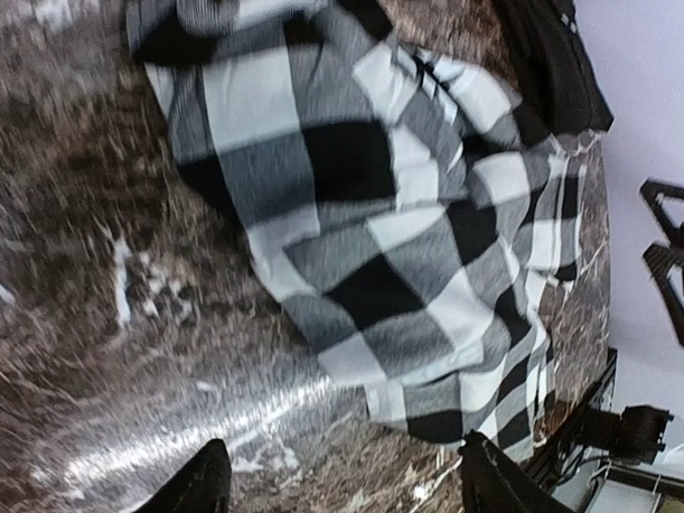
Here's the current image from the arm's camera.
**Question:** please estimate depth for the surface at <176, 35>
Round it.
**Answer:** 6 inches

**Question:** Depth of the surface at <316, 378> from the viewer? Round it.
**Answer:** 8 inches

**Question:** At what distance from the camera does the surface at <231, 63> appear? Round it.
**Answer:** 6 inches

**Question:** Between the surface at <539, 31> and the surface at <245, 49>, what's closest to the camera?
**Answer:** the surface at <245, 49>

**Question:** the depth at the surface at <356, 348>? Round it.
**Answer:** 8 inches

